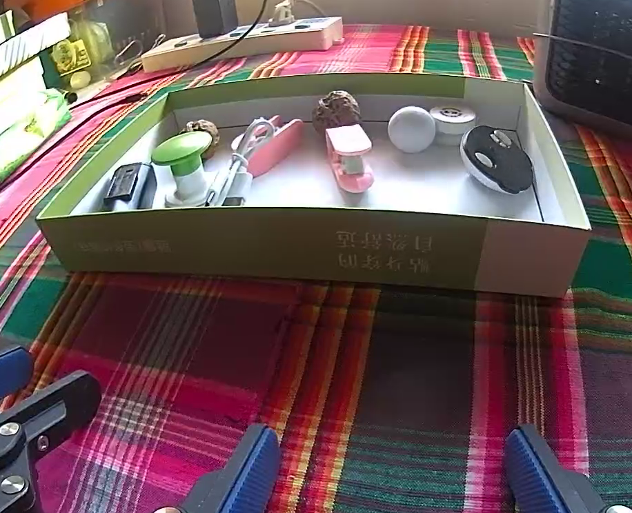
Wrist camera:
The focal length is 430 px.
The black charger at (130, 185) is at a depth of 21 cm.
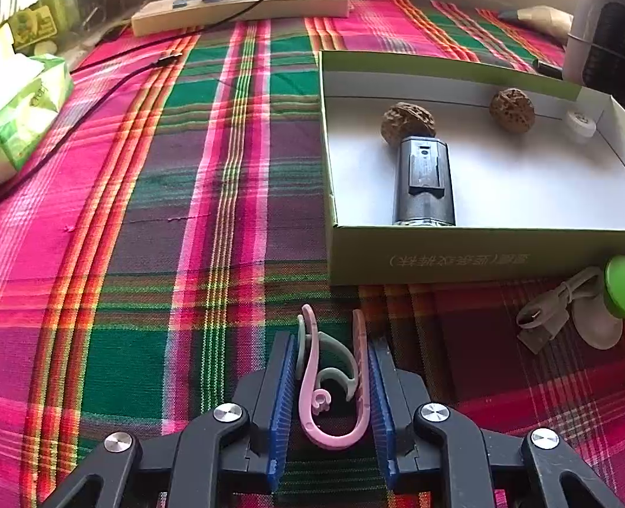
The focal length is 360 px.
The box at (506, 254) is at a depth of 13 cm.
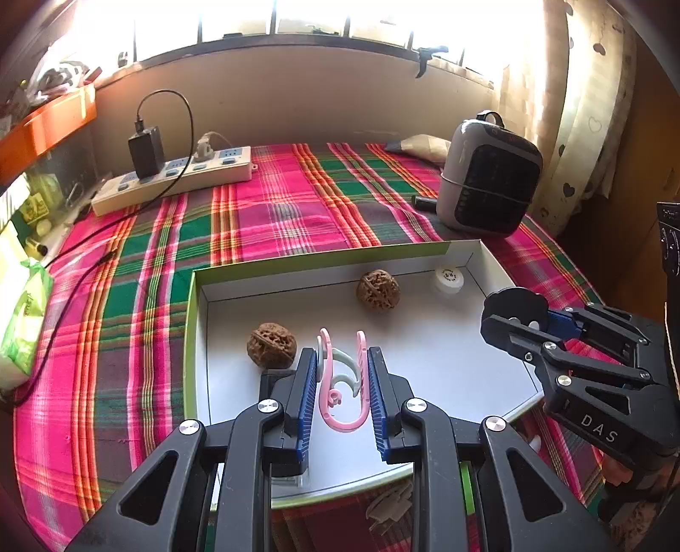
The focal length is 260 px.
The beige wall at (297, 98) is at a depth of 40 cm.
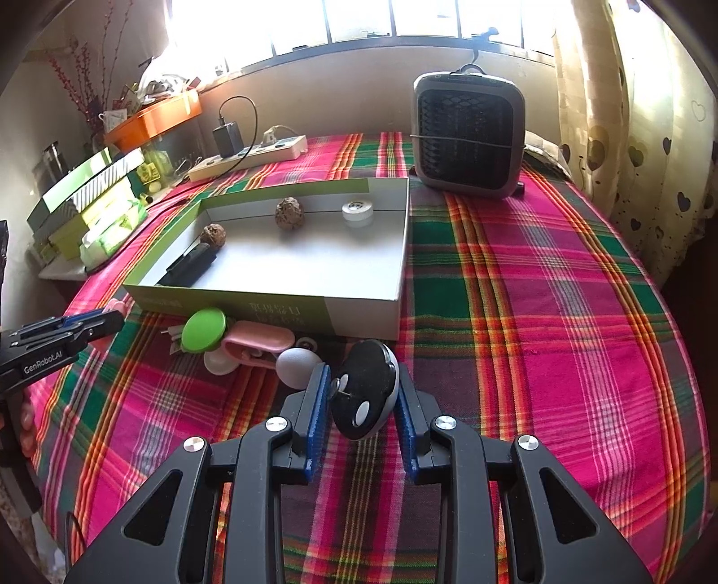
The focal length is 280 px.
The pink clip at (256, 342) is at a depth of 14 cm.
